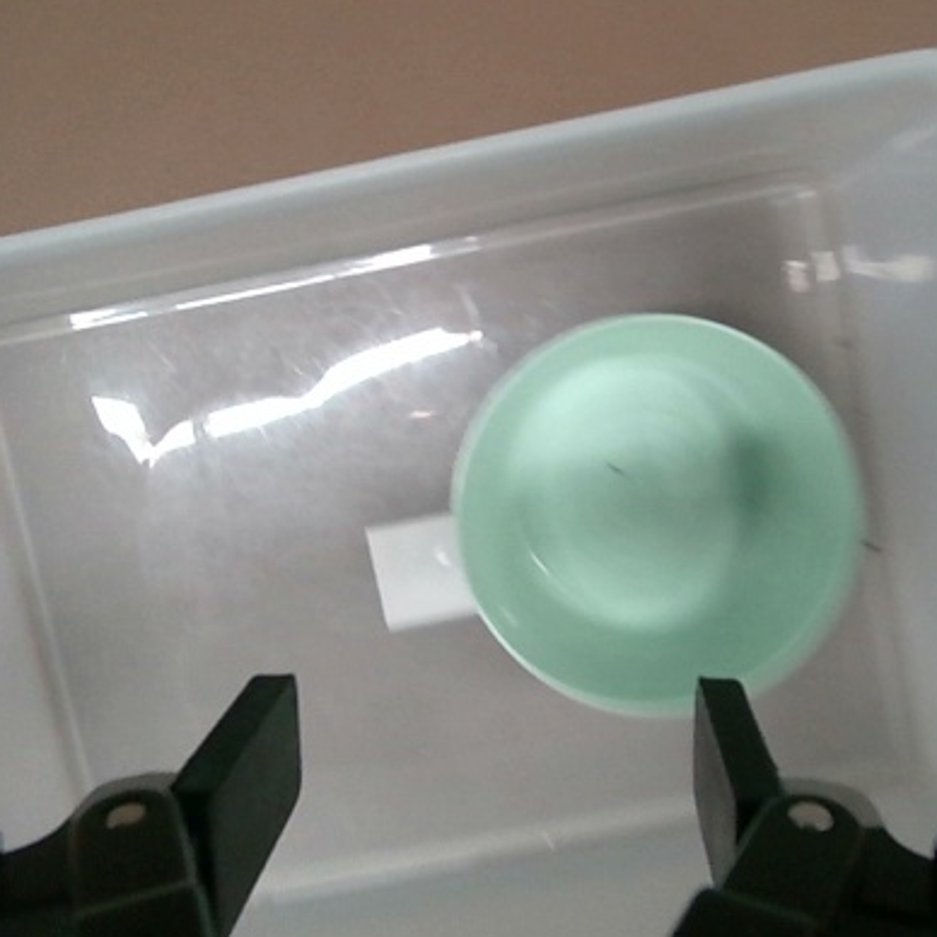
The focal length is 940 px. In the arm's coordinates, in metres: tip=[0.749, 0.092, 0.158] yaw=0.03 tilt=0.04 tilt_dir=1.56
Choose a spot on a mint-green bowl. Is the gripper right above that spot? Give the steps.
Mint-green bowl: at (655, 501)
Spot straight below the gripper: (524, 560)
Gap right in the image ≈ 0.047 m
Gap up in the image ≈ 0.020 m
Image right, in the arm's axes = (cos(yaw), sin(yaw)) = (cos(0.03), sin(0.03)) = (1.000, 0.030)
Image up, in the arm's axes = (-sin(yaw), cos(yaw)) = (-0.030, 1.000)
Move = gap right * image right + gap up * image up = 0.047 * (1.000, 0.030) + 0.020 * (-0.030, 1.000) = (0.046, 0.021) m
New position = tip + move = (0.749, 0.092) + (0.046, 0.021) = (0.795, 0.113) m
Distance to move = sqrt(0.046^2 + 0.021^2) = 0.051 m
Lined up (within 0.02 m)? 0.051 >= 0.02, so no
